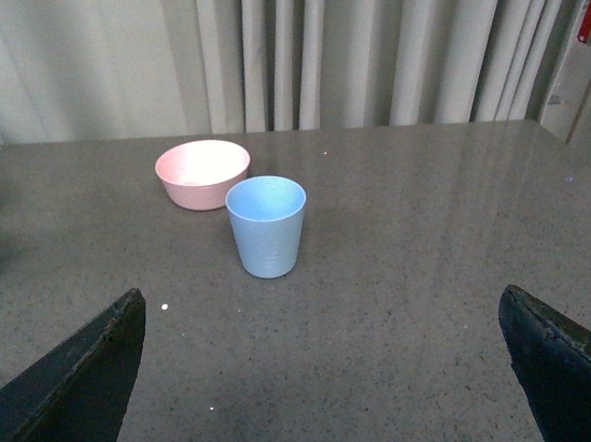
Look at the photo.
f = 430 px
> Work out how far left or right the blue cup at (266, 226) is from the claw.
1 in to the left.
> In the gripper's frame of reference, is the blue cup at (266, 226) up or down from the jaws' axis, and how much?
6 in down.
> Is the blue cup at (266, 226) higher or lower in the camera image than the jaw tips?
Higher.
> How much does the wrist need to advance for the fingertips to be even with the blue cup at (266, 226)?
Approximately 10 in.
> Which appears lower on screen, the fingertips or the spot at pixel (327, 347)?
The spot at pixel (327, 347).
